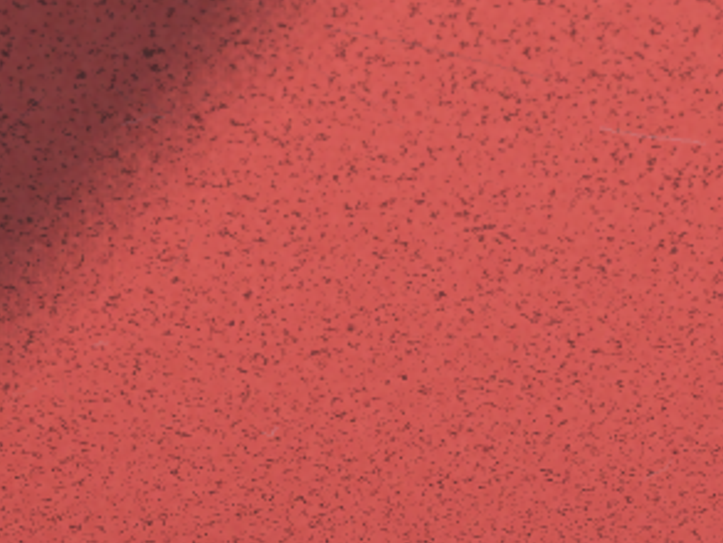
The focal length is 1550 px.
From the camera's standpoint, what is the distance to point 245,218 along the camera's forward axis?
0.312 metres

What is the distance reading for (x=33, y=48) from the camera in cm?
27.8

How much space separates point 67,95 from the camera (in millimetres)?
287

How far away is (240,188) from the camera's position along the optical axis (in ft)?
1.003
